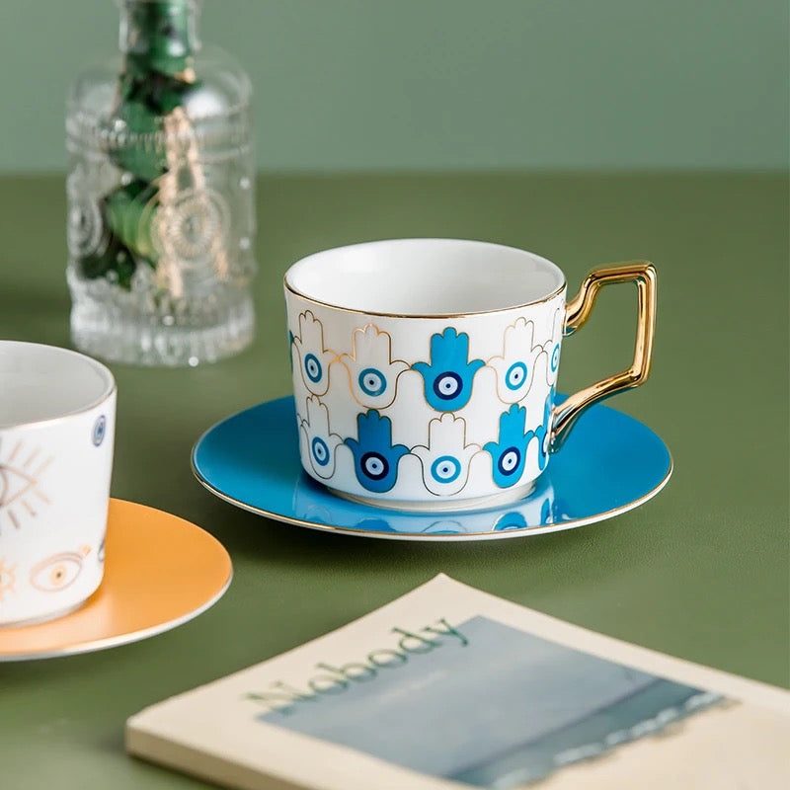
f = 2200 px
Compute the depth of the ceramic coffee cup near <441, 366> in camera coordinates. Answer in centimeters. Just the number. 64.5
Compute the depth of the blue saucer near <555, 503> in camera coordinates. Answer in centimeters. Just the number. 66.4
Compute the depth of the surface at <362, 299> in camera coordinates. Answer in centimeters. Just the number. 71.6
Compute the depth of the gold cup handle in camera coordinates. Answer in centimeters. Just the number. 69.6
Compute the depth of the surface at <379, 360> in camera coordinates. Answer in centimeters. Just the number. 64.6
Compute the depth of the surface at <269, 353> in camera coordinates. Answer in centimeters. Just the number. 86.5
